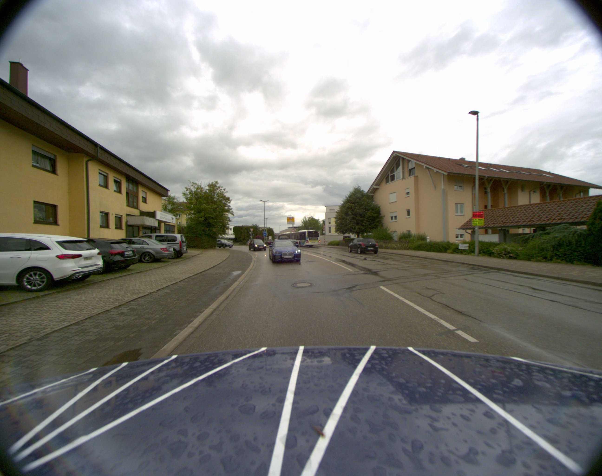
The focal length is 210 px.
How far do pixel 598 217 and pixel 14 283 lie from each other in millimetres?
20464

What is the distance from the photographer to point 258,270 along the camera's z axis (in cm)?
1143

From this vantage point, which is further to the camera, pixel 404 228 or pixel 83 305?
pixel 404 228

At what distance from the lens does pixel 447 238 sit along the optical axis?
2317 cm

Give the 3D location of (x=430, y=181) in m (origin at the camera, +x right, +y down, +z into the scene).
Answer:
(15.30, -6.96, 25.11)

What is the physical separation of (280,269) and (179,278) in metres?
4.69

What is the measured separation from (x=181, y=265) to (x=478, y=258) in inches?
708

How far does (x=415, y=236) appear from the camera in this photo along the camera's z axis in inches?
949

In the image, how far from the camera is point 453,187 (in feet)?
76.4

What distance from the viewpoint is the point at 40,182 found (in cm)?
1088

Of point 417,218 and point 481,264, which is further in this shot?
point 417,218

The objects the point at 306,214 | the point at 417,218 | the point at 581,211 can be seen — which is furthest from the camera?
the point at 306,214

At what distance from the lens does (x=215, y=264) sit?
1349 centimetres

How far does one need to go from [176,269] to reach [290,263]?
21.2 ft

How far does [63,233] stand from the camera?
1214 cm

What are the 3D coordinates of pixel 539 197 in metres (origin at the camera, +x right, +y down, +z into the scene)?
(31.52, -5.68, 28.08)

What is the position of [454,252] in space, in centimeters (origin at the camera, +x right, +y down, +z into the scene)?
(1148, 94, 1590)

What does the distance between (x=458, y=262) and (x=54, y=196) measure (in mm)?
22366

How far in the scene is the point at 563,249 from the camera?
975 centimetres

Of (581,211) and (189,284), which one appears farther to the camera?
(581,211)

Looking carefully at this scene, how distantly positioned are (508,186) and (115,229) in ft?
140

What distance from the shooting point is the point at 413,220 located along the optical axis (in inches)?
1063

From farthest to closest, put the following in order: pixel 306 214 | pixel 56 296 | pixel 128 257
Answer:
pixel 306 214
pixel 128 257
pixel 56 296
